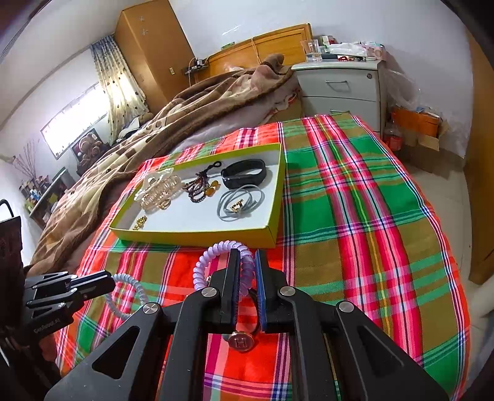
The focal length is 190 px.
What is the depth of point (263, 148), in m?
0.27
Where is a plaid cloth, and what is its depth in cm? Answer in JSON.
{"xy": [361, 236], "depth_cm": 15.5}
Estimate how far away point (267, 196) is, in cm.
23.4
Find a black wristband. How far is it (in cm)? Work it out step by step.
Location: (234, 180)
Opposite edges: (221, 176), (266, 170)
Apparent size = sqrt((266 - 221)**2 + (176 - 170)**2) = 45 px
Physical size ~ 6.5 cm
Depth = focal length * physical size / apparent size = 190 * 6.5 / 45 = 27.4 cm
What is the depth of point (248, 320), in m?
0.14
